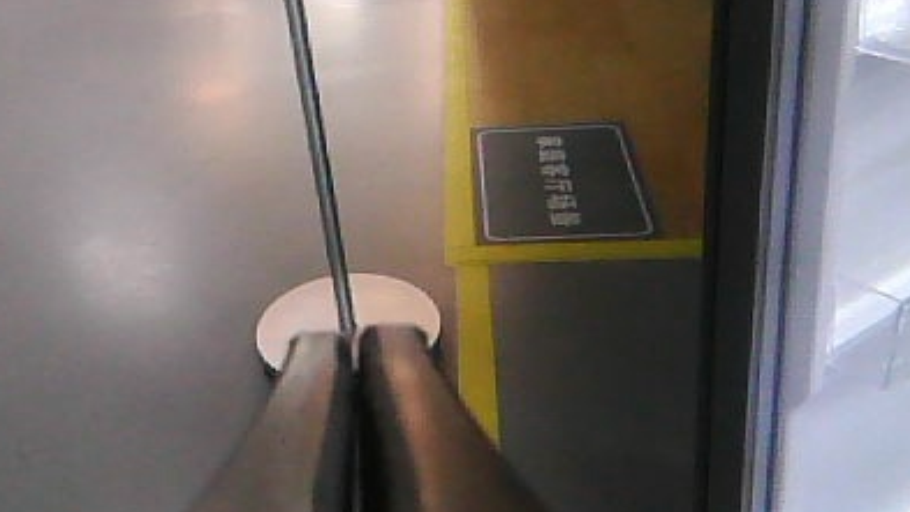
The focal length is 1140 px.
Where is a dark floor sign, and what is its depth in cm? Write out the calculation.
Location: (561, 184)
Edges: (478, 185), (640, 180)
Apparent size = √((640 - 478)² + (185 - 180)²) = 162 px
Actual size ≈ 29.0 cm
Distance = focal length × actual size / apparent size = 1140 × 29.0 / 162 = 204.1 cm
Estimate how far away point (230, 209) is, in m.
2.123
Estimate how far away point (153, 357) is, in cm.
172.0
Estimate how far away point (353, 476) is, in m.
0.096
